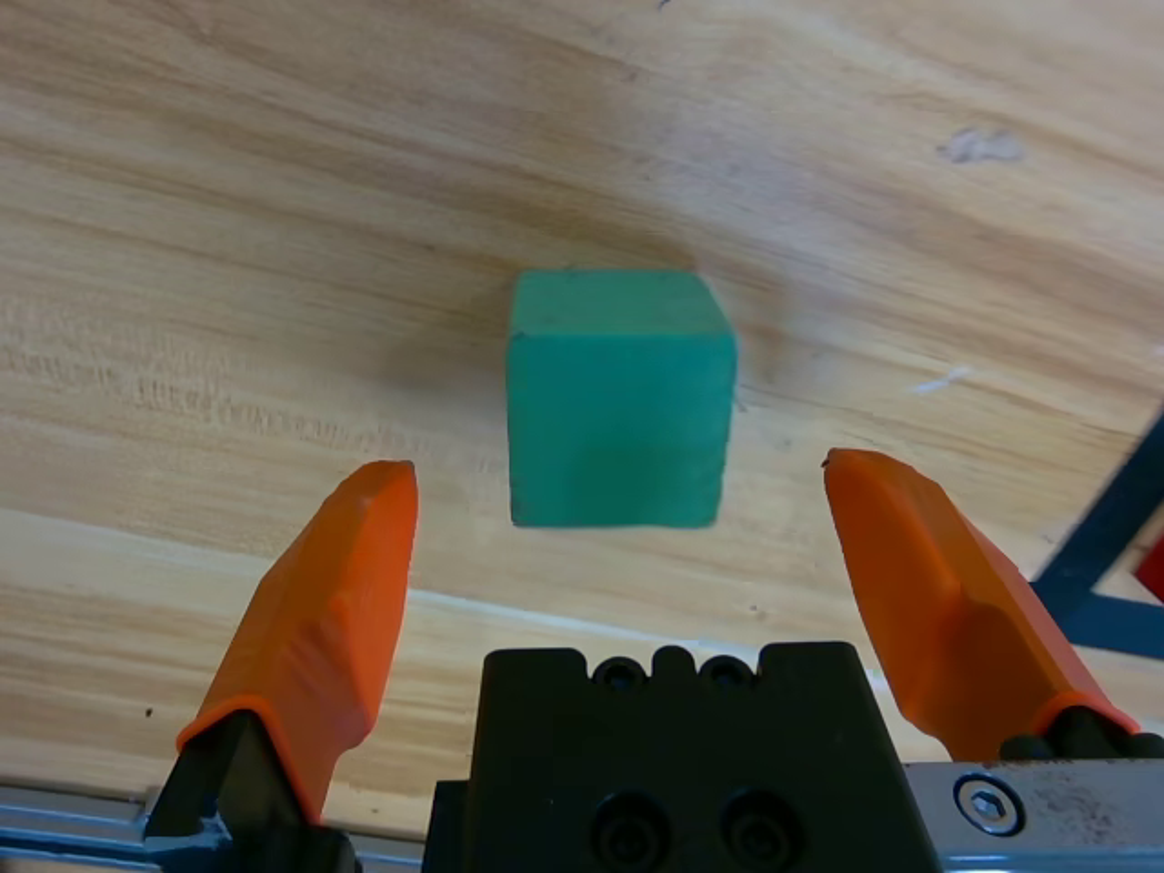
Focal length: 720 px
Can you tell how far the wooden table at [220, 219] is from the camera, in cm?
about 14.9 cm
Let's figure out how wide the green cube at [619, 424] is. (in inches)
about 1.6 in
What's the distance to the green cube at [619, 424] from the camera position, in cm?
about 12.9 cm
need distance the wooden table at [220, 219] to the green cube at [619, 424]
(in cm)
about 9.5 cm
